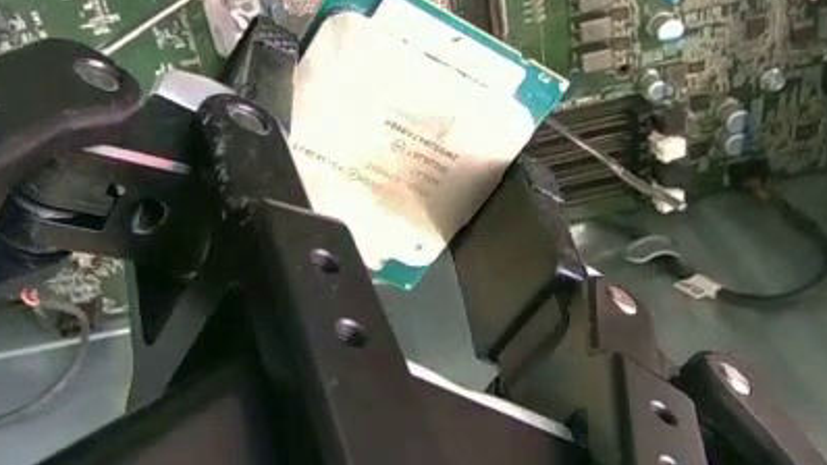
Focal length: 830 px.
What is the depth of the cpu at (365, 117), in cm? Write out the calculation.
Actual size ≈ 4.3 cm
Endpoints: (293, 75), (492, 190)
Size in the image = √((492 − 293)² + (190 − 75)²) = 230 px
Depth = focal length × actual size ÷ size in the image = 830 × 4.3 ÷ 230 = 15.5 cm
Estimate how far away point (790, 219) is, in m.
0.272
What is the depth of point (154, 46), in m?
0.259
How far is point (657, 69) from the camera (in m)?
0.272
